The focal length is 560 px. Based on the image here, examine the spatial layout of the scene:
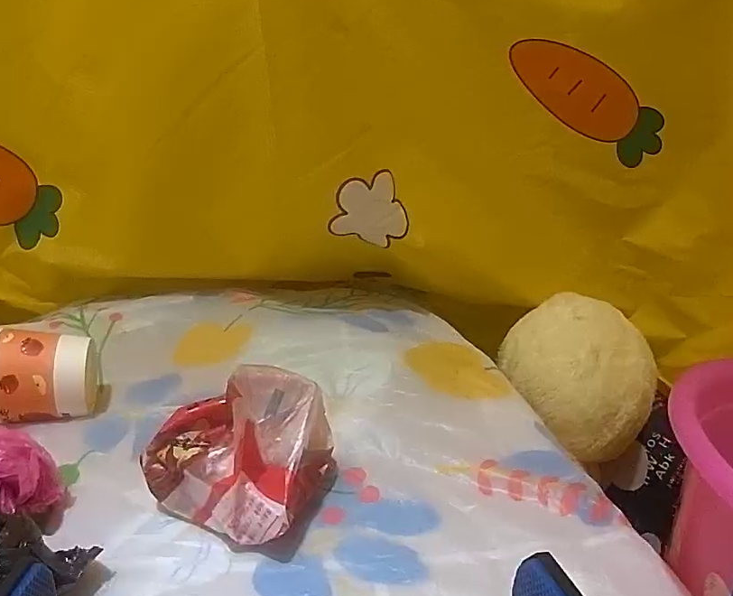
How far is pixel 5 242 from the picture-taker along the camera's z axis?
1.486ft

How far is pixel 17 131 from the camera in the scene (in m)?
0.42

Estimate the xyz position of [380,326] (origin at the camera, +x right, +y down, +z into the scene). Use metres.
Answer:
(0.011, 0.022, 0.434)

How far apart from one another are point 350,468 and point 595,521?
13.7cm

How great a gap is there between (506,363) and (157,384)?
0.910ft

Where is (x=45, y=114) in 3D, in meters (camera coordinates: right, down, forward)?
(-0.264, -0.173, 0.408)

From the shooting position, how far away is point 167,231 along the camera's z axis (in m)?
0.44

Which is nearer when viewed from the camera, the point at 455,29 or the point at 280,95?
the point at 280,95

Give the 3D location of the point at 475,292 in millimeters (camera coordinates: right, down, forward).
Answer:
(99, -7, 502)

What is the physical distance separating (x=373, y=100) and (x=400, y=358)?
0.640 ft

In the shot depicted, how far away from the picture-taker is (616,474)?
48.1 cm

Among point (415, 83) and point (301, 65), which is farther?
point (415, 83)

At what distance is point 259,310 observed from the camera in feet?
1.48

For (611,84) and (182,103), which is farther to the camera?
(611,84)

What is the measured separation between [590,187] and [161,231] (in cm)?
40.5

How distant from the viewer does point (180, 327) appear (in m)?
0.44

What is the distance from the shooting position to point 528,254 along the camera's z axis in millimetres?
514

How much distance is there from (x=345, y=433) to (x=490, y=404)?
0.10 m

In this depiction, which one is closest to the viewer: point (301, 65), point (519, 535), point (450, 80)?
point (519, 535)

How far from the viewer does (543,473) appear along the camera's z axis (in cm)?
29.6

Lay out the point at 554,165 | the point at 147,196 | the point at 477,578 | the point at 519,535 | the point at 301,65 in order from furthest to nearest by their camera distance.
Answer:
the point at 554,165, the point at 147,196, the point at 301,65, the point at 519,535, the point at 477,578

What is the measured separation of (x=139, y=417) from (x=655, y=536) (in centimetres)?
47.7

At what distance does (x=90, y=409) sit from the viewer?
33.0 cm
